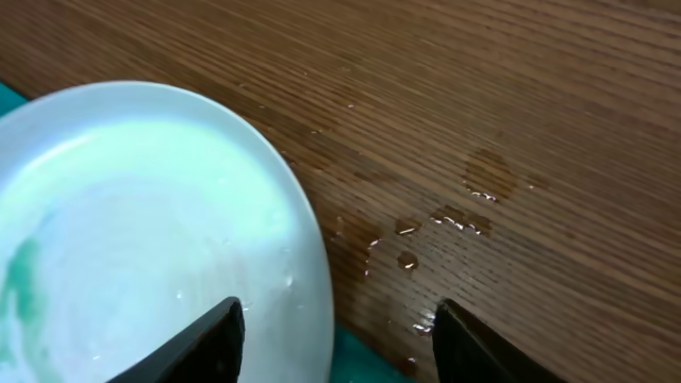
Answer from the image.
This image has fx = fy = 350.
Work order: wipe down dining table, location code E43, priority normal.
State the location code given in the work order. E43
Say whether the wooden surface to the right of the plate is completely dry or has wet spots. has wet spots
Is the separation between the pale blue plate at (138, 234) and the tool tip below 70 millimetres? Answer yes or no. No.
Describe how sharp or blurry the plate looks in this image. The plate looks soft and slightly blurry.
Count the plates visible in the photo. There is one plate.
